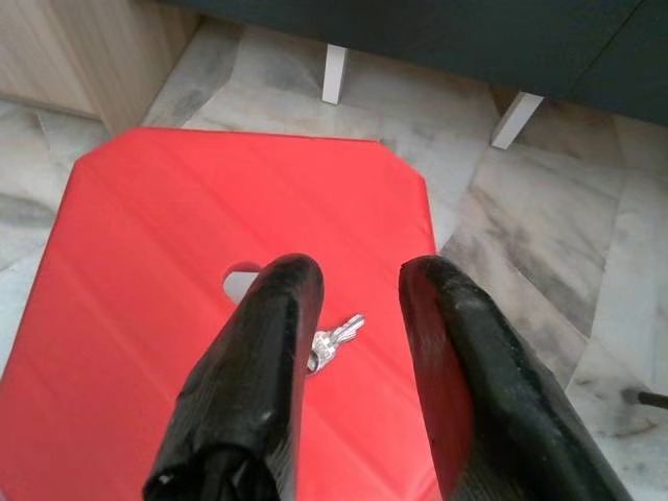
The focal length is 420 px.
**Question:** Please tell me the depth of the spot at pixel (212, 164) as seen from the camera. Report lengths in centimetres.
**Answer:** It's about 30.5 cm away.

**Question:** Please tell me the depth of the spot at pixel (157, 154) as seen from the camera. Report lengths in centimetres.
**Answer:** It's about 30.3 cm away.

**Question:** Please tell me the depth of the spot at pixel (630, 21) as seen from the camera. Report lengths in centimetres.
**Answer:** It's about 58.2 cm away.

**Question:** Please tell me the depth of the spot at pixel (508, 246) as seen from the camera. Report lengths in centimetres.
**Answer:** It's about 82.8 cm away.

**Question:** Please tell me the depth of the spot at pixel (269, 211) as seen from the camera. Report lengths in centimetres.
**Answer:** It's about 29.0 cm away.

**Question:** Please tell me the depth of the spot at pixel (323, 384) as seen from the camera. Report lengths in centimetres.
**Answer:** It's about 23.6 cm away.

